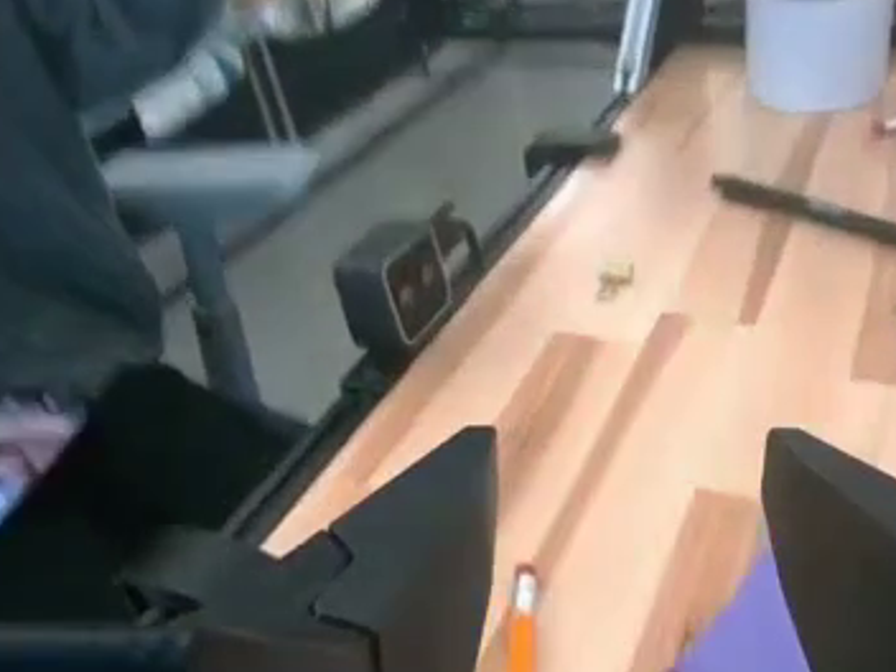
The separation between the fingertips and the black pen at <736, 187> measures 38.0 cm.
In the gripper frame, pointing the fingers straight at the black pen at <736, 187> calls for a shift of 9.1 cm right and 4.0 cm down.
